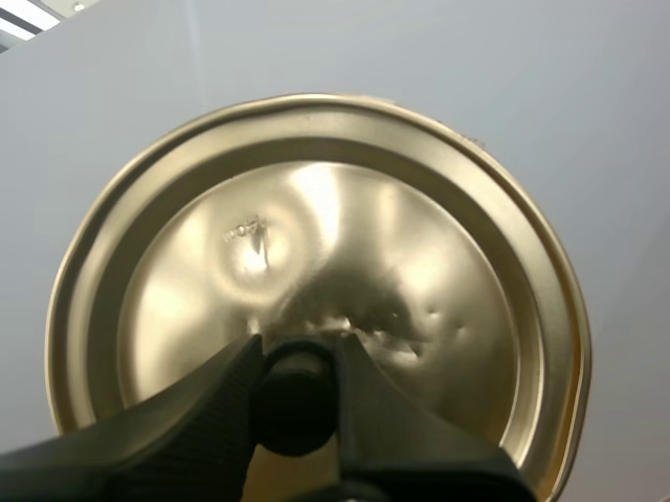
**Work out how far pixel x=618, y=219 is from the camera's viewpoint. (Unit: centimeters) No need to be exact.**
Approx. 42 centimeters

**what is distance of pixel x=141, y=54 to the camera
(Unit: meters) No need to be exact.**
Approx. 0.44 meters

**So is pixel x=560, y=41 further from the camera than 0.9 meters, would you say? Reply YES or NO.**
NO

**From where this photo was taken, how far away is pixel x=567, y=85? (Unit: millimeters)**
Approx. 411 millimeters

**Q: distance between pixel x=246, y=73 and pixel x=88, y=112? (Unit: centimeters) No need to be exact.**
Approx. 18 centimeters

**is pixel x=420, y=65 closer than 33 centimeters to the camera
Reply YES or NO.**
NO

